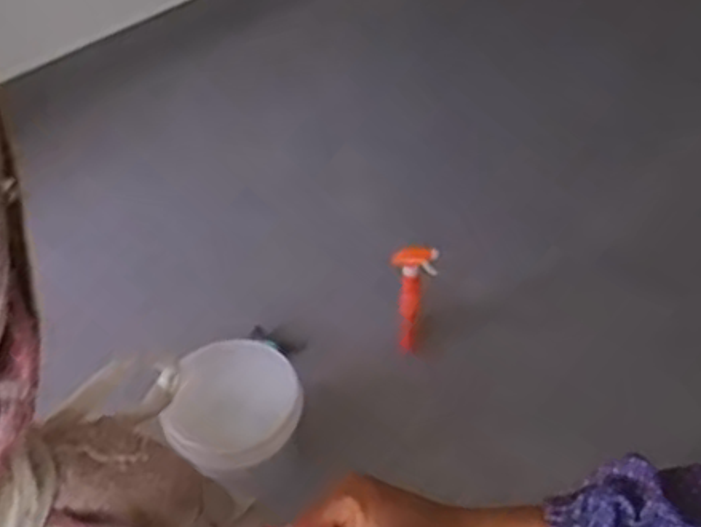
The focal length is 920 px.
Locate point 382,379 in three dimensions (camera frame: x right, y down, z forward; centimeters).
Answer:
(6.9, 24.6, 193.3)

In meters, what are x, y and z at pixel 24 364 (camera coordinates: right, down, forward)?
(-0.104, 0.033, 0.301)

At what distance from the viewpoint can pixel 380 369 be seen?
1.93 meters

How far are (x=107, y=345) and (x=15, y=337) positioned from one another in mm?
2280

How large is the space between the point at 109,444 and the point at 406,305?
162.2cm

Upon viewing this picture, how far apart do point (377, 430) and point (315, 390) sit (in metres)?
0.16

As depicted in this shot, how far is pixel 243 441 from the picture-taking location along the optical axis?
1.59 metres

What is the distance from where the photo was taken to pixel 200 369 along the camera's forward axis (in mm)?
1615

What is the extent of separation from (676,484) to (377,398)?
4.838 ft

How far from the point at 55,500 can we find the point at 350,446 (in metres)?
1.64

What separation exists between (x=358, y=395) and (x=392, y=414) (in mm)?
82

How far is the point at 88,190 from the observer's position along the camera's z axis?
2480 millimetres

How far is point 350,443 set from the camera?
1931mm

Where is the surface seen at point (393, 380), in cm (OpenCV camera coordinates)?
(9.3, 25.0, 193.7)

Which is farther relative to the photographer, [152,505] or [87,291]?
[87,291]

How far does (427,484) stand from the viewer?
6.368 ft

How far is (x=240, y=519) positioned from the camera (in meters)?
0.41

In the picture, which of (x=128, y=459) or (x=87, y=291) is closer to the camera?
(x=128, y=459)

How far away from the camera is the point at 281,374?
1.68 meters

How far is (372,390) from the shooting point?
192.9 cm
